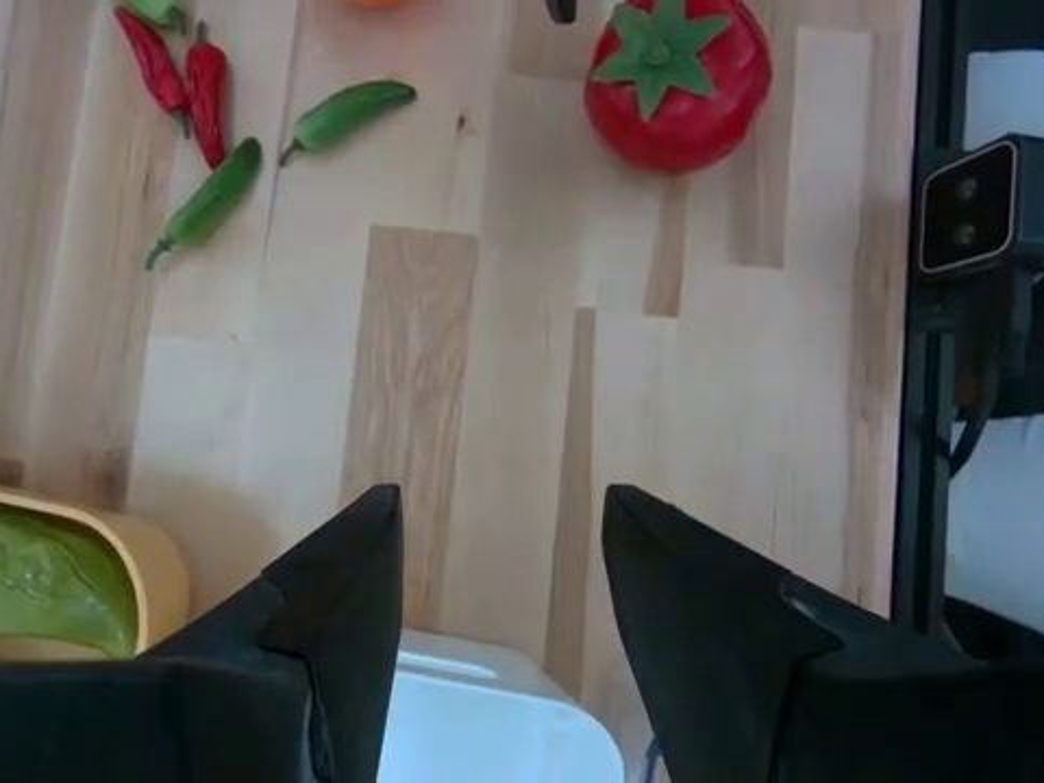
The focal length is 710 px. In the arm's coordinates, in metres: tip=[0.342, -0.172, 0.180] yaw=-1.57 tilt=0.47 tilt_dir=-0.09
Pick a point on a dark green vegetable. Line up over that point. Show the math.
Dark green vegetable: at (373, 98)
Spot straight below the gripper: (445, 499)
Offset right in the image ≈ -0.032 m
Offset up in the image ≈ 0.167 m
Image right, in the arm's axes = (cos(yaw), sin(yaw)) = (cos(-1.57), sin(-1.57)) = (0.001, -1.000)
Image up, in the arm's axes = (-sin(yaw), cos(yaw)) = (1.000, 0.001)
Move = offset right · image right + offset up · image up = -0.032 · (0.001, -1.000) + 0.167 · (1.000, 0.001) = (0.167, 0.032) m
Goal = tip + move = (0.342, -0.172) + (0.167, 0.032) = (0.509, -0.140) m
Length of the move = √(0.167² + 0.032²) = 0.170 m
Lined up before the move (within 0.02 m)? 0.170 ≥ 0.02, so no
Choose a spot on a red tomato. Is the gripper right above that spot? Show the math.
Red tomato: at (681, 138)
Spot straight below the gripper: (445, 499)
Offset right in the image ≈ 0.081 m
Offset up in the image ≈ 0.130 m
Image right, in the arm's axes = (cos(yaw), sin(yaw)) = (cos(-1.57), sin(-1.57)) = (0.001, -1.000)
Image up, in the arm's axes = (-sin(yaw), cos(yaw)) = (1.000, 0.001)
Move = offset right · image right + offset up · image up = 0.081 · (0.001, -1.000) + 0.130 · (1.000, 0.001) = (0.130, -0.081) m
Goal = tip + move = (0.342, -0.172) + (0.130, -0.081) = (0.472, -0.253) m
Length of the move = √(0.130² + (-0.081)²) = 0.153 m
Lined up (within 0.02 m)? 0.153 ≥ 0.02, so no
